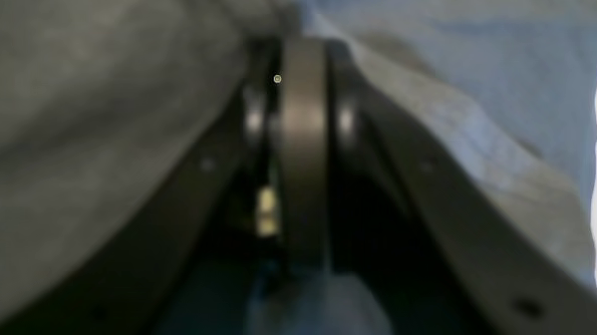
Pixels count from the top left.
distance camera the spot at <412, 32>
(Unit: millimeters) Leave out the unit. 150
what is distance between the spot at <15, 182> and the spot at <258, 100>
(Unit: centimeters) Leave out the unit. 4.7
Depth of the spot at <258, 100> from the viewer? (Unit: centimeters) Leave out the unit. 9.5
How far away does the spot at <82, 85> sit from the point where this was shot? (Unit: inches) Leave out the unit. 4.1
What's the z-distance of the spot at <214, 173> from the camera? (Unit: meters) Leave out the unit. 0.080
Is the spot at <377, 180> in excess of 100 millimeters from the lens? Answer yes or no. No
